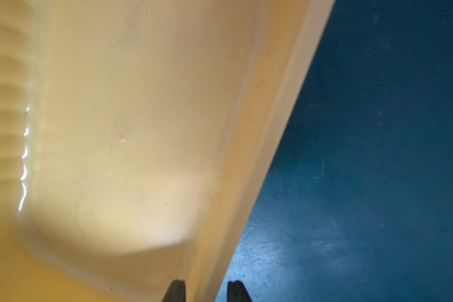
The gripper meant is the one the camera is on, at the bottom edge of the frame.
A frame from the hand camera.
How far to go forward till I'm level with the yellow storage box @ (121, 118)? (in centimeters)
8.0 cm

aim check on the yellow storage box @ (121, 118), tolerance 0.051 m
no

